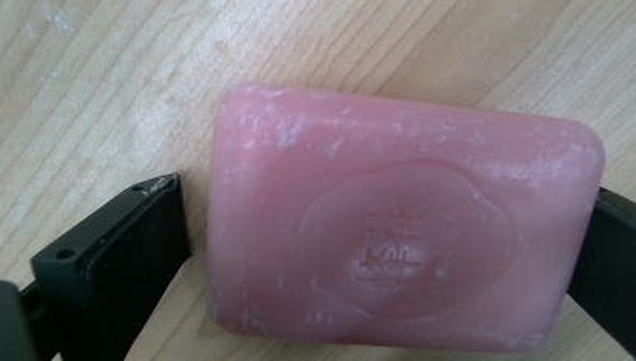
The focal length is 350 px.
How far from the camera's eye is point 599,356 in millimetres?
108

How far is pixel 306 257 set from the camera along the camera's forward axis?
60mm

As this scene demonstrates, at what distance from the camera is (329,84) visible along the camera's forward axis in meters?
0.09

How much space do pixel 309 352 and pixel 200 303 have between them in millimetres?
36

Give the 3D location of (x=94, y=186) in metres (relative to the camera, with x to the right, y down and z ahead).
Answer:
(-0.059, 0.001, 0.092)

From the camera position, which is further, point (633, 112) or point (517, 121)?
point (633, 112)

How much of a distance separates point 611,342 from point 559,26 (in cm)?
9.6

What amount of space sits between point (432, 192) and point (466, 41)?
5.0cm

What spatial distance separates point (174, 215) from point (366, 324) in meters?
0.05

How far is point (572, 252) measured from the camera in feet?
0.21

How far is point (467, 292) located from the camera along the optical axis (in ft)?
0.21

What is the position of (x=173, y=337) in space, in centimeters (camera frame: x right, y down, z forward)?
(-4.3, 4.7, 10.3)

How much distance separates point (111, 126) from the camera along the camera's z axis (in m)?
0.09

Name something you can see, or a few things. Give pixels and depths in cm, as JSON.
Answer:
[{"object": "pink soap bar", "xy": [398, 229], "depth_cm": 6.0}]

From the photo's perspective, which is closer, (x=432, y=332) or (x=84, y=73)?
(x=432, y=332)

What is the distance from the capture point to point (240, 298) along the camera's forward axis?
62 millimetres

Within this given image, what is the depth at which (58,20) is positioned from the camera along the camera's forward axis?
3.28 inches
